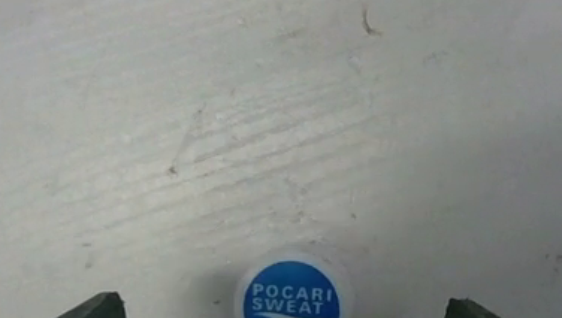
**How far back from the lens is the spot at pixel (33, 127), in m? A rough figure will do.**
0.19 meters

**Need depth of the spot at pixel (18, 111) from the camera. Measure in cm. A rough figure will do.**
19 centimeters

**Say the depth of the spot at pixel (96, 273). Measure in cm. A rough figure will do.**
18 centimeters

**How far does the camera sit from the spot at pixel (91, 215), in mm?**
184 millimeters

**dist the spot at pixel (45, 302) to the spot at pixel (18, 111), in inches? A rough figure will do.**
2 inches

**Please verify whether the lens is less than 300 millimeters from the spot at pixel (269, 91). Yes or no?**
yes

